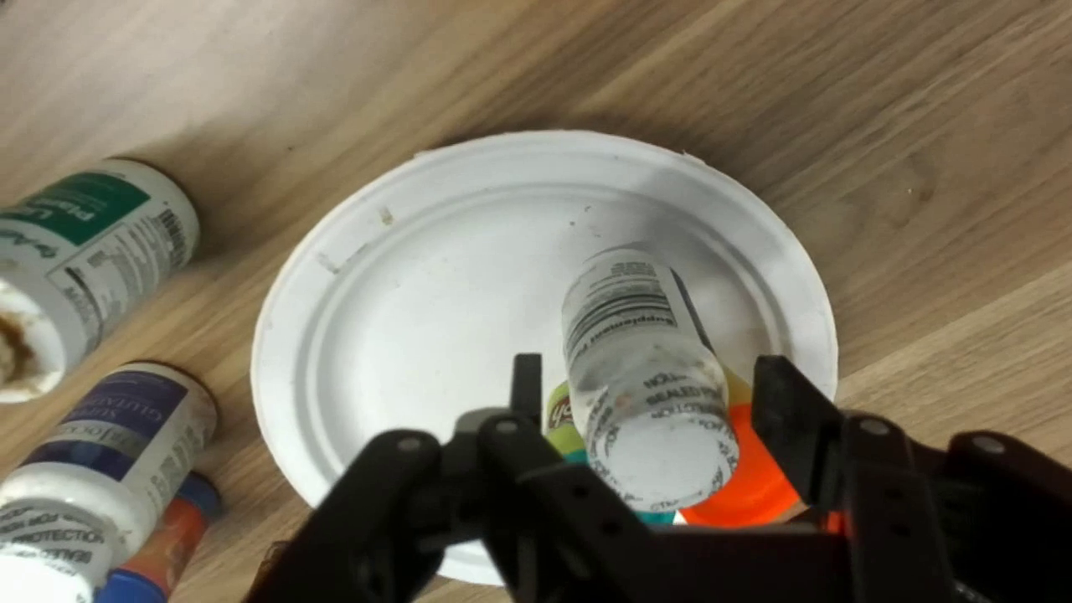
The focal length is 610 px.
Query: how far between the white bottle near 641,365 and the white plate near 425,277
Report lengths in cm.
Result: 8.9cm.
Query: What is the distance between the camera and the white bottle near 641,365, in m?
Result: 0.166m.
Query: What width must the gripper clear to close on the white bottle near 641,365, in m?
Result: 0.042m.
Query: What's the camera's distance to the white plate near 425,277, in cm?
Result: 21.8cm.
